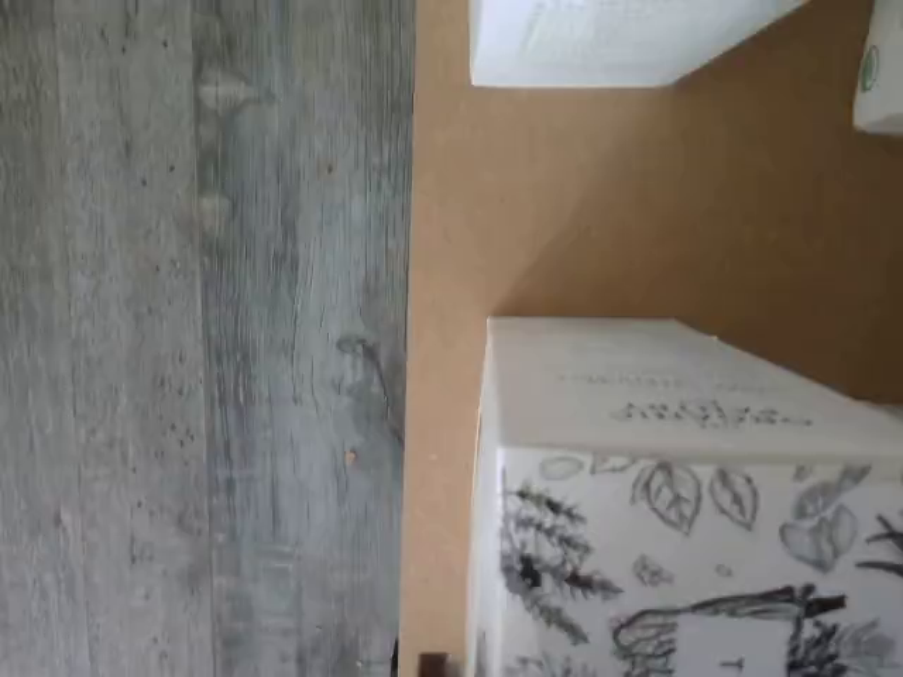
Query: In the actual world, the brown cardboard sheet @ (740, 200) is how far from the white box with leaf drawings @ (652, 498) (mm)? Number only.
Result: 201
